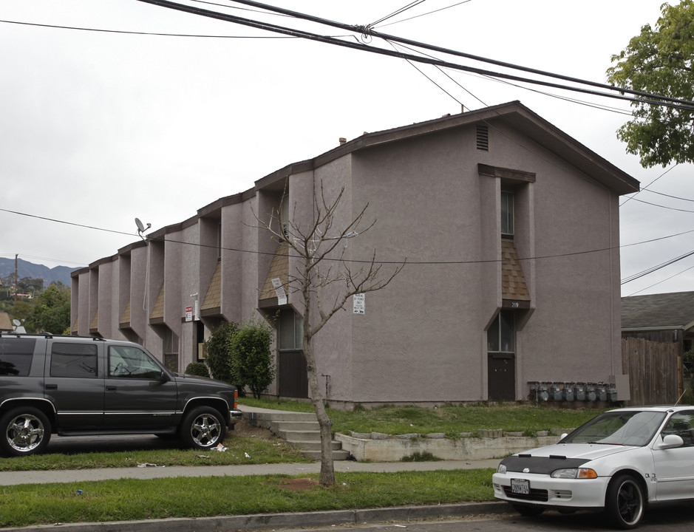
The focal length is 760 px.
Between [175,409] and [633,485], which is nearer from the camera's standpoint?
[633,485]

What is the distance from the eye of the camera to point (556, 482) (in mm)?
8773

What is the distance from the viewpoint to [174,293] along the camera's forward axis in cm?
2819

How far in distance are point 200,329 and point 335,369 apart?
10.2 m

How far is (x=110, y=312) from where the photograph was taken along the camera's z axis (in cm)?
3628

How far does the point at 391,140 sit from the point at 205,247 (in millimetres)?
9644

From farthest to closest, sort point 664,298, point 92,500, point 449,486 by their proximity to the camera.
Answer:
point 664,298, point 449,486, point 92,500

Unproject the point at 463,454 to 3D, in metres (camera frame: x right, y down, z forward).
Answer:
(2.18, 3.54, 14.27)

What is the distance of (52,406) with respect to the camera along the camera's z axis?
11.8 m

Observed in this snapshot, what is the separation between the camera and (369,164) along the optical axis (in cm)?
1877

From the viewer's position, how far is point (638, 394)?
2323 centimetres

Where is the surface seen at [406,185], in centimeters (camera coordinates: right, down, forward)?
(150, -206, 1927)

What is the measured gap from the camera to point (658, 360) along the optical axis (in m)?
23.9

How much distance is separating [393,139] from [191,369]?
1002 centimetres

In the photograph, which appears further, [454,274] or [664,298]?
[664,298]

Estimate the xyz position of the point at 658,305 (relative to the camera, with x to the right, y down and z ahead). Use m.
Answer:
(12.40, 1.57, 30.14)

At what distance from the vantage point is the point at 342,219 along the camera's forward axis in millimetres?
18688

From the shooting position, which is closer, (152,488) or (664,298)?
(152,488)

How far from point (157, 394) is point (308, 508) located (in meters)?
4.63

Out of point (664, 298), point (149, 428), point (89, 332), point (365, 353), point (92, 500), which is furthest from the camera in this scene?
point (89, 332)

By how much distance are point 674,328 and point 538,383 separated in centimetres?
812

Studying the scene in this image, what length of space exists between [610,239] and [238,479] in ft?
52.9

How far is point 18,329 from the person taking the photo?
18.8m
